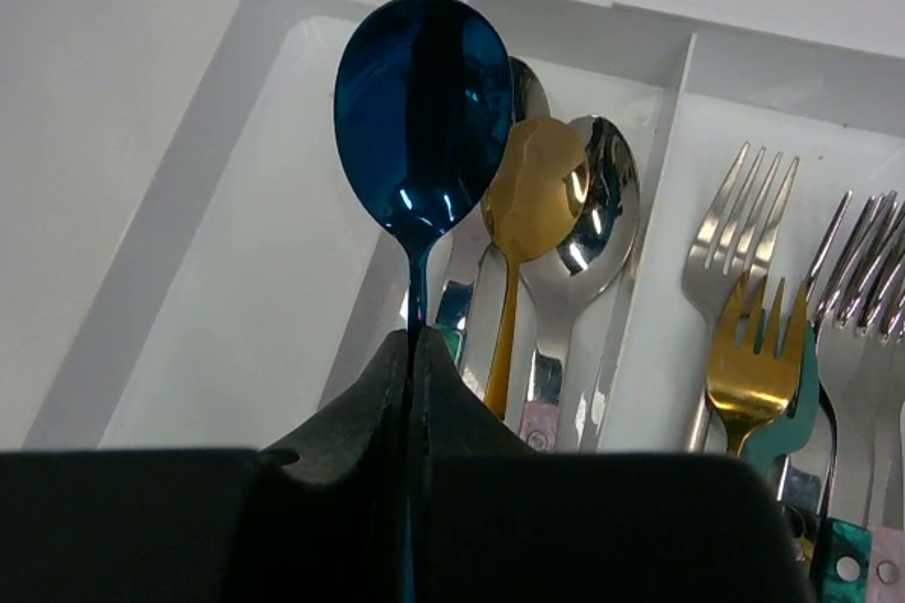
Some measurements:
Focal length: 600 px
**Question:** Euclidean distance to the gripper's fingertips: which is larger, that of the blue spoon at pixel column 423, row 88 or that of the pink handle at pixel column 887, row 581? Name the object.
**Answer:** the pink handle

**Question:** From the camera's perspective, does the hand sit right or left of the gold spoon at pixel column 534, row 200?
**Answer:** left

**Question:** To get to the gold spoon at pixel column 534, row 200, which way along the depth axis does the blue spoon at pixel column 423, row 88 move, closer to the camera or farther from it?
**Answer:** farther

